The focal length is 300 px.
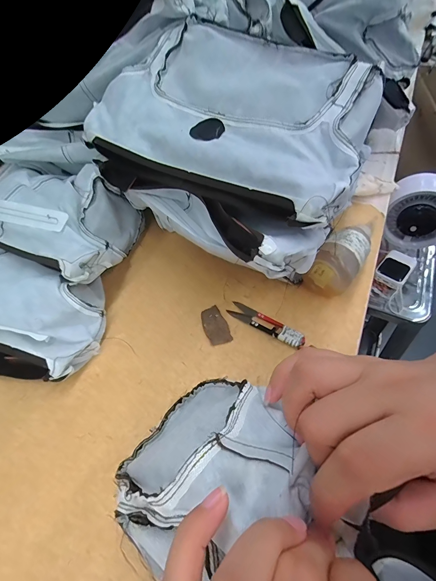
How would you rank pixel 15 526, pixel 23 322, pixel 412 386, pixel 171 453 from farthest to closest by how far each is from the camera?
pixel 23 322 > pixel 15 526 > pixel 171 453 > pixel 412 386

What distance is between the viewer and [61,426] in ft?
1.067

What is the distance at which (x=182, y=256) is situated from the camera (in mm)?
473

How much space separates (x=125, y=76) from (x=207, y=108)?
120 millimetres

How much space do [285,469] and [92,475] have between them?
23.6 centimetres

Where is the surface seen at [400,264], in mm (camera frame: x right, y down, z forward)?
(424, -59, 701)

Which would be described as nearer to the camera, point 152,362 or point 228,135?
point 228,135

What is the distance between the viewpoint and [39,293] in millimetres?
351

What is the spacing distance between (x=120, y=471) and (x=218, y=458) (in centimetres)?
11.8

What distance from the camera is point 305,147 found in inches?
11.74

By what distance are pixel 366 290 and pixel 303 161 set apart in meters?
0.213

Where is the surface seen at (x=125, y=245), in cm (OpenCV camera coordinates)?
(-14.0, -6.8, 45.6)

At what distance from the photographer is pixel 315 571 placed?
102 millimetres

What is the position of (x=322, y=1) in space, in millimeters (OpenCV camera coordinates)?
(205, -568, 595)

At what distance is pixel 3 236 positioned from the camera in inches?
15.71

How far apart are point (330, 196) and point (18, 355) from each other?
358mm

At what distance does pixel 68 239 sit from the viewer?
36.3 centimetres

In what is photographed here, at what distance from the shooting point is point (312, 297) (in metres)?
0.405

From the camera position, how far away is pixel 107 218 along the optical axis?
436 millimetres

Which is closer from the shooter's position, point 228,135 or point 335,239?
point 228,135

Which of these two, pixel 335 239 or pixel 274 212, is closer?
pixel 274 212

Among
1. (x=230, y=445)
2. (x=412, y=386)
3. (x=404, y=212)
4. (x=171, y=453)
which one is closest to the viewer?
(x=412, y=386)

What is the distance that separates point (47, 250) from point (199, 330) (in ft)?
0.679
